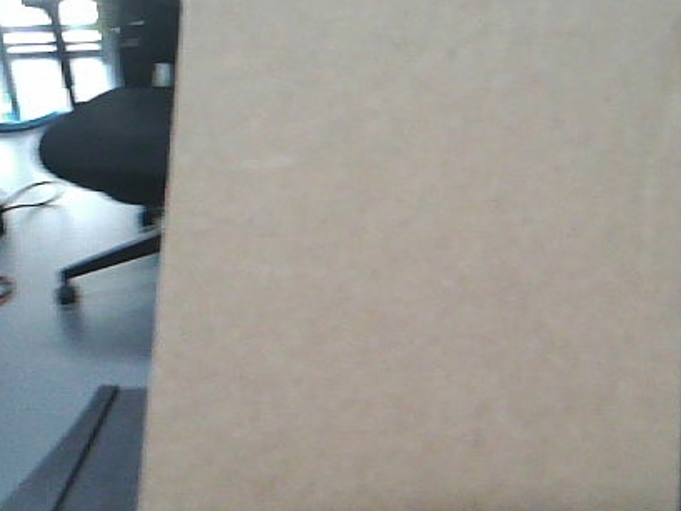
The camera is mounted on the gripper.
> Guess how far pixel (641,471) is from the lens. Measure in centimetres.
Depth: 7.5 cm.
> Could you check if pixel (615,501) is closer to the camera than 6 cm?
No.
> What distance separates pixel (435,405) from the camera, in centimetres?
7.4 cm or so.
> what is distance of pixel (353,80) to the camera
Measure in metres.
It's 0.071 m away.
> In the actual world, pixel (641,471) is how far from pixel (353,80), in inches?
About 1.7 in apart.
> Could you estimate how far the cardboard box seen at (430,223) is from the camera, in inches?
2.9 in.
